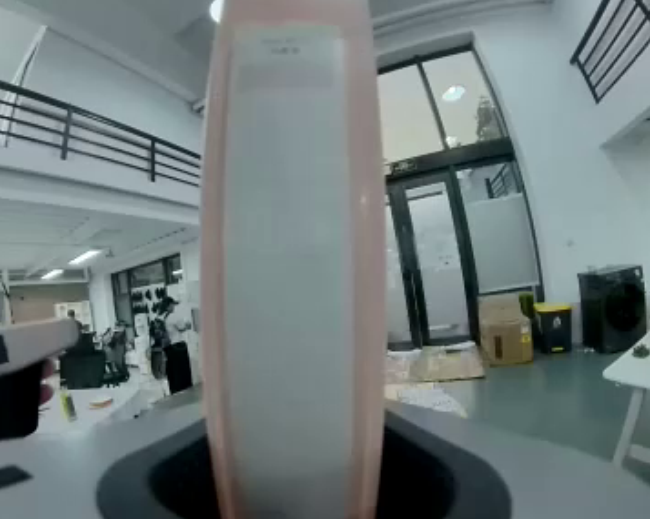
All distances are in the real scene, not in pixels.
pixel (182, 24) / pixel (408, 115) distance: 3.9 m.
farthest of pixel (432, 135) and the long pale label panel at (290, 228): Pixel (432, 135).
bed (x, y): No bed in view.
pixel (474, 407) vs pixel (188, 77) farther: Pixel (188, 77).
